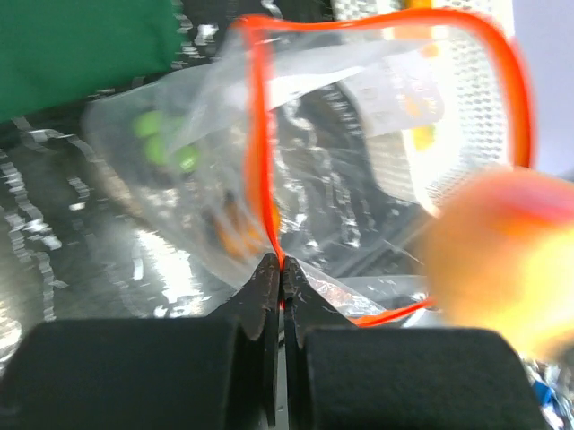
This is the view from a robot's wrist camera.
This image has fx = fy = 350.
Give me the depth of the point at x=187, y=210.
322 mm
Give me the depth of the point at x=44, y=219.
263 mm
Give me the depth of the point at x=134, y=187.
297 mm
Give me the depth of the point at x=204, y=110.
315 mm
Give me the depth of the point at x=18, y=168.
251 mm
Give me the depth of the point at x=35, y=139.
255 mm
